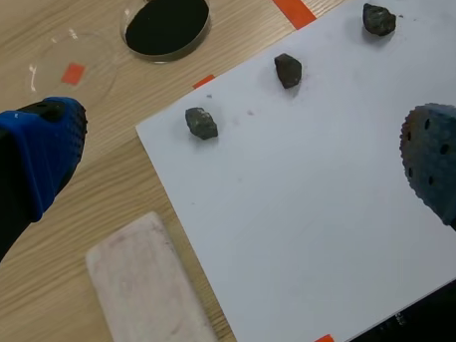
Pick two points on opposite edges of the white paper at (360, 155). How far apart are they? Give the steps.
Real size ≈ 21.3 cm
Edge pixels: (291, 34), (437, 288)
Apparent size = √((437 - 291)² + (288 - 34)²) = 293 px
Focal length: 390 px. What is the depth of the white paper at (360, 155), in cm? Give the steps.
Depth = focal length × real size / apparent size = 390 × 21.3 / 293 = 28.4 cm
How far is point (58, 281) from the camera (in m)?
0.300
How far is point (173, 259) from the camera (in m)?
0.275
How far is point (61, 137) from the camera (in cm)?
10.3
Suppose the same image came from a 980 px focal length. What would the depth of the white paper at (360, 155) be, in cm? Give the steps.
Depth = focal length × real size / apparent size = 980 × 21.3 / 293 = 71.2 cm
